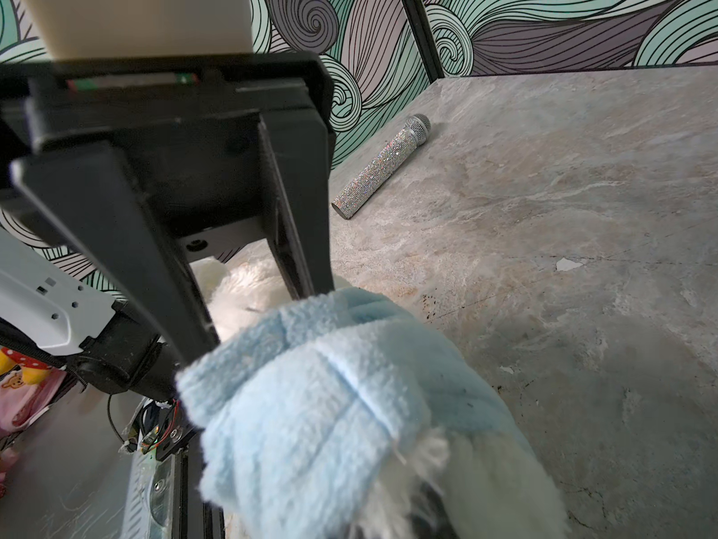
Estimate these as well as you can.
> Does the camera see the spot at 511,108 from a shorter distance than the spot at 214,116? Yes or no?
no
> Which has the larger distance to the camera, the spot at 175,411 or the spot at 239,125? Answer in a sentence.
That would be the spot at 175,411.
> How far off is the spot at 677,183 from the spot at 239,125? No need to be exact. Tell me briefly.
Roughly 0.37 m in a straight line.
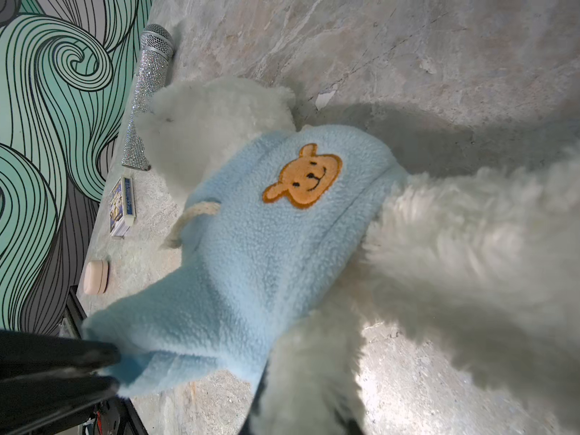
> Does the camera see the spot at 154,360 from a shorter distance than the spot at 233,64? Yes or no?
yes
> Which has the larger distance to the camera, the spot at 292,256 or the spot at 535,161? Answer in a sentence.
That would be the spot at 535,161.
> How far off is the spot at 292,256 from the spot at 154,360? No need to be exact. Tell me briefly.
Roughly 0.07 m in a straight line.
